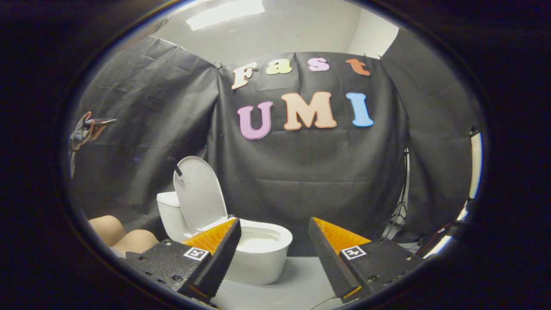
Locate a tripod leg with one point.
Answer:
(400, 215)

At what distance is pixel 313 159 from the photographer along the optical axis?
2.760ft

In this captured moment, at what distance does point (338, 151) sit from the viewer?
80.3 cm

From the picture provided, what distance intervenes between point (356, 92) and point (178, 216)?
138.5 centimetres

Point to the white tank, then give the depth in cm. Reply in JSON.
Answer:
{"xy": [170, 215], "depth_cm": 46.7}

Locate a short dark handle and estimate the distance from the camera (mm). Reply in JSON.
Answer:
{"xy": [174, 165], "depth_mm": 500}

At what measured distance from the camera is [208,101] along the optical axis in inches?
39.53

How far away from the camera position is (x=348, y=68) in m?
0.77

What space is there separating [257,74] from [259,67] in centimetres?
10.2

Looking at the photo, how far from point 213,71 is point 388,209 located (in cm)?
211.6

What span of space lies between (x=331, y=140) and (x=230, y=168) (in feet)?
2.41

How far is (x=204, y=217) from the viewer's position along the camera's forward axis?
0.61m

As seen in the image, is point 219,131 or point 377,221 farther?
point 219,131

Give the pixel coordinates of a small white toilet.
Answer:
[258, 254]

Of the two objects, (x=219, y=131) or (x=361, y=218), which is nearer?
(x=361, y=218)

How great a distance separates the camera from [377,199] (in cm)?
71.0

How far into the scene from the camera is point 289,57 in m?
0.90

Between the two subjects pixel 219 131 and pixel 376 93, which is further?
pixel 219 131

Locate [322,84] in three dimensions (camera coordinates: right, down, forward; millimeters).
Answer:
(310, -617, 832)

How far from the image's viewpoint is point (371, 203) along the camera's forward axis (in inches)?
28.28

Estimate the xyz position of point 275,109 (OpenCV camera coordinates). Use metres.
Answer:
(-0.026, -0.396, 0.916)
